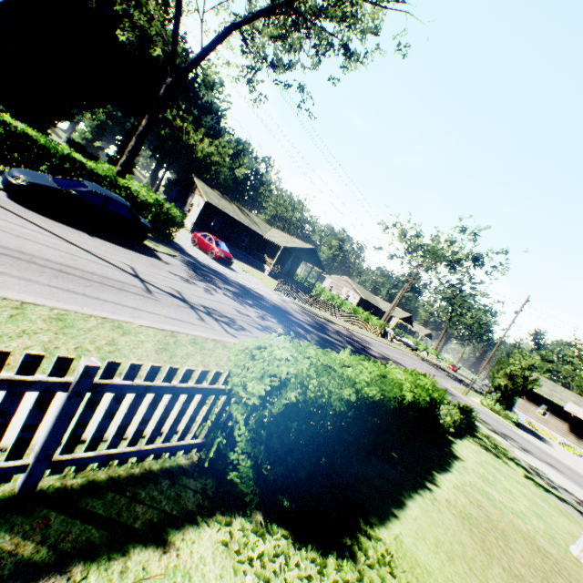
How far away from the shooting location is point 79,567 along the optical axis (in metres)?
2.23

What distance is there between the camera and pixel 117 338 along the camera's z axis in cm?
527

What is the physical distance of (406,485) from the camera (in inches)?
241

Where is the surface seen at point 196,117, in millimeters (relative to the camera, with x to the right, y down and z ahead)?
(-24227, -44397, 74188)

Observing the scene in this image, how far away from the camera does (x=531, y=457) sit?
17031 mm

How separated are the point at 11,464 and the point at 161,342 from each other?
367 centimetres

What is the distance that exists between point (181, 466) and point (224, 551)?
1.05 m

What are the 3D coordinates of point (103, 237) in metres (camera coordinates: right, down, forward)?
(-7.67, -2.21, 11.89)

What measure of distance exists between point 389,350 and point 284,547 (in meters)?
32.2

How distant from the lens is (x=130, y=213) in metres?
12.5

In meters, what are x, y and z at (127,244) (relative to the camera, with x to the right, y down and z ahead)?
(-7.29, -2.08, 12.93)

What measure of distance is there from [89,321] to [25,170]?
927 centimetres

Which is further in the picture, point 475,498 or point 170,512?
point 475,498

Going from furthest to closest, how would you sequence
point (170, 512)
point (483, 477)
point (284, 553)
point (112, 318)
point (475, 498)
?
point (483, 477)
point (475, 498)
point (112, 318)
point (284, 553)
point (170, 512)

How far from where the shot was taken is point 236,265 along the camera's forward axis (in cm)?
2997

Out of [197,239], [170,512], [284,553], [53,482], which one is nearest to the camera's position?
[53,482]

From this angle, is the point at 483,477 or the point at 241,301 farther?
the point at 241,301

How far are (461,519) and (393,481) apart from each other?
63.5 inches

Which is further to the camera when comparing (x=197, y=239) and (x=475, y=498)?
(x=197, y=239)

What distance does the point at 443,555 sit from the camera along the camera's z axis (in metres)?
4.66

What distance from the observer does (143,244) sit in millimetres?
14227

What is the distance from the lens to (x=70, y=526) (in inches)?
96.0

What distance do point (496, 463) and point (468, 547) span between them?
8727mm
